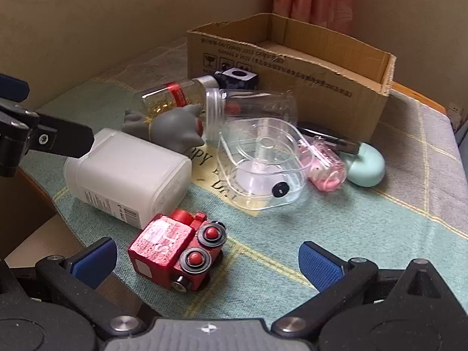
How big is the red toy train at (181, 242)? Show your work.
True size ≈ 5.4 cm
Edges: (158, 284), (197, 213)
Size in pixels = √((197 − 158)² + (284 − 213)²) = 81 px
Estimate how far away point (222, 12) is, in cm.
62.2
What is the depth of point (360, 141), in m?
0.28
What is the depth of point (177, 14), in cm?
50.8
